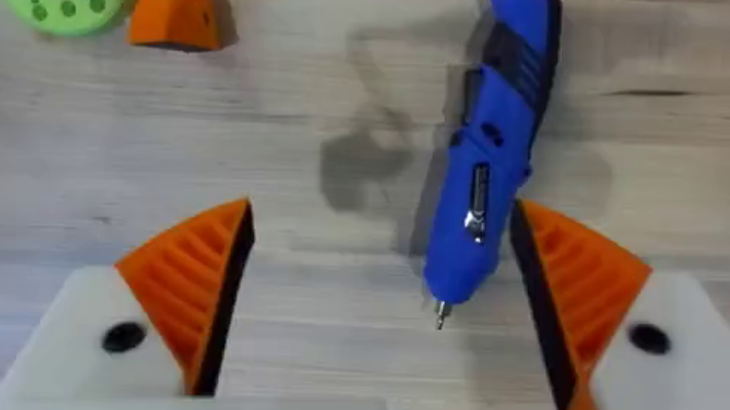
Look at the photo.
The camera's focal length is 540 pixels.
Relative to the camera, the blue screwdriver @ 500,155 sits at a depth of 33 centimeters.
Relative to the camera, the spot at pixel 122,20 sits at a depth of 36 centimeters.
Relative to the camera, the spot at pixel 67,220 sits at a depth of 40 centimeters.
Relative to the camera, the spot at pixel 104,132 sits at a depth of 38 centimeters.
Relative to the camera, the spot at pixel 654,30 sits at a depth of 34 centimeters.
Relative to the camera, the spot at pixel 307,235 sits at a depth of 39 centimeters.
